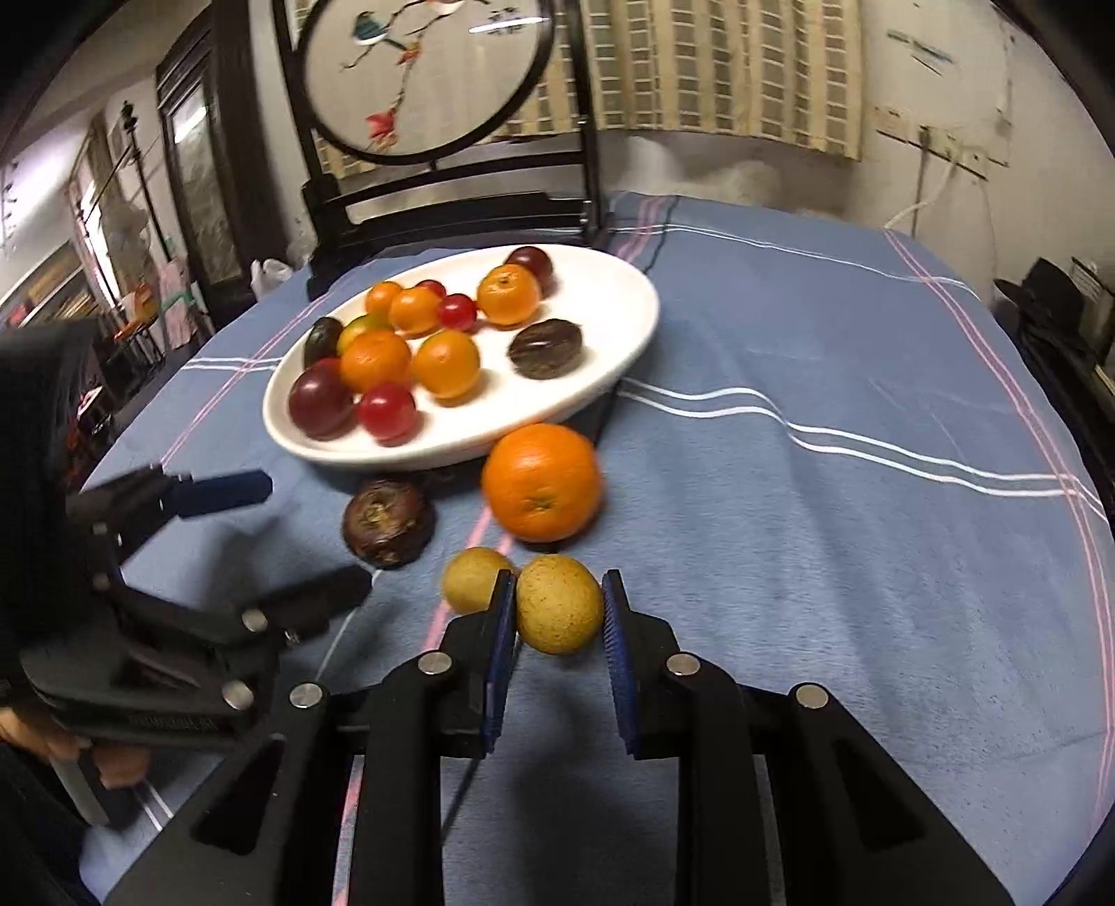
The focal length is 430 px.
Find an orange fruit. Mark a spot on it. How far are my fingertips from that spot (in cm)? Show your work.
Where the fingertips would meet: at (563, 592), depth ≈ 12.9 cm
Orange fruit: at (540, 479), depth ≈ 14.8 cm
Ahead = object depth − fingertip depth = 14.8 − 12.9 = 1.9 cm
Right of the fingertips ≈ -0.8 cm
Down from the fingertips ≈ -3.5 cm
Straight-line distance = √(ahead² + right² + down²) = √(1.9² + (-0.8)² + (-3.5)²) = 4.1 cm
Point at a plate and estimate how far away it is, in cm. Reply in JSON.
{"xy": [601, 294], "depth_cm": 27.7}
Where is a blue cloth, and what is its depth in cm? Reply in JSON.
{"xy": [834, 498], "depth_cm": 16.5}
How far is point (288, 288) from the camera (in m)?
0.466
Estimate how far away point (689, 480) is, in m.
0.183
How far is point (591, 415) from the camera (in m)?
0.218
